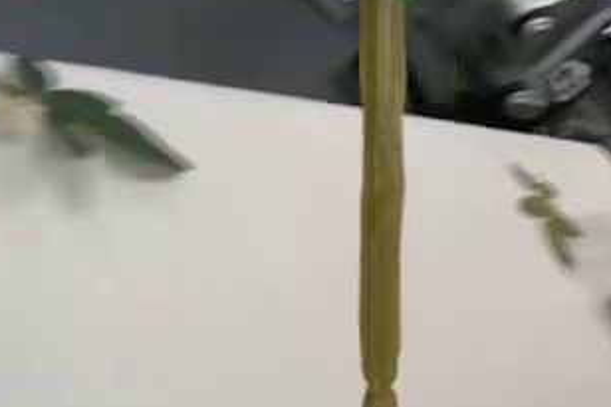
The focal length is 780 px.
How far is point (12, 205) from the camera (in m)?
0.417
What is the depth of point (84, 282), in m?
0.423
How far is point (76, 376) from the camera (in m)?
0.387
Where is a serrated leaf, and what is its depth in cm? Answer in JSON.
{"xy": [123, 135], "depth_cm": 49.6}
